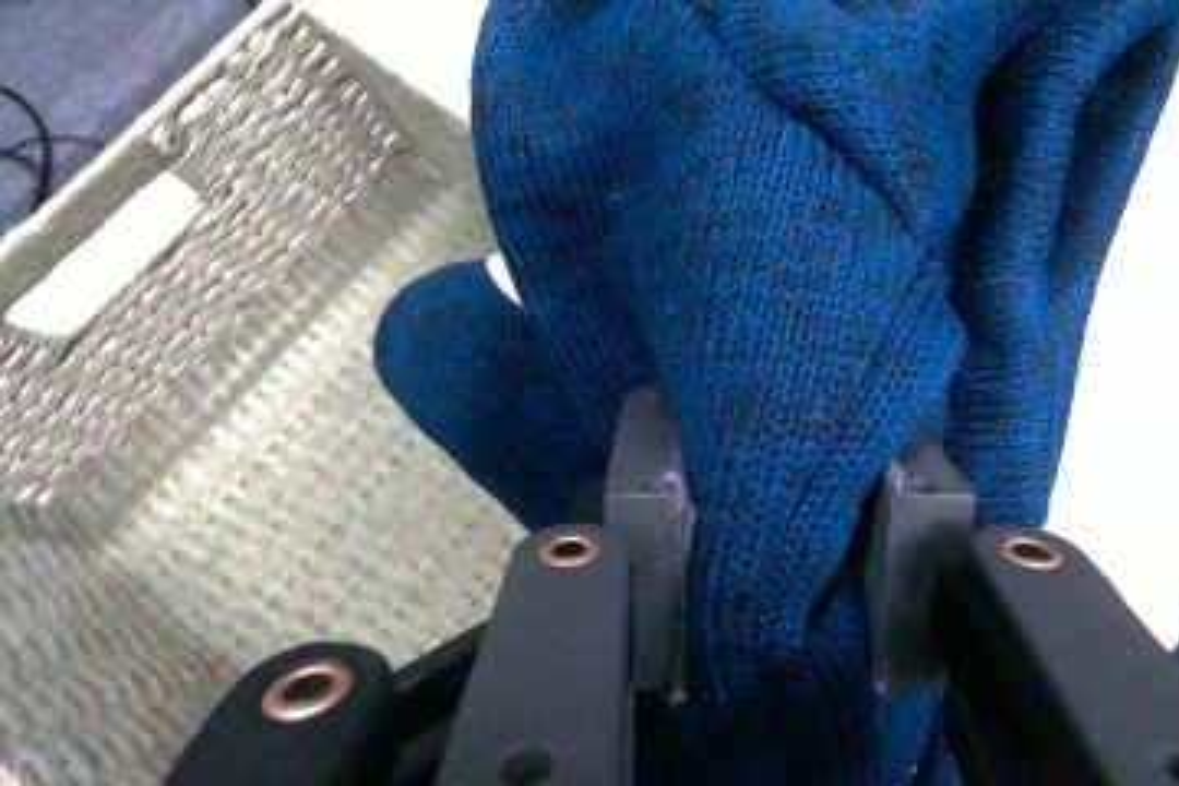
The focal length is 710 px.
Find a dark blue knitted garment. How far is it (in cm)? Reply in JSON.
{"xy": [807, 185], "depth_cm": 8.3}
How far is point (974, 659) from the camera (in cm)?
7.0
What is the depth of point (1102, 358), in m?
0.371
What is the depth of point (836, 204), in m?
0.083
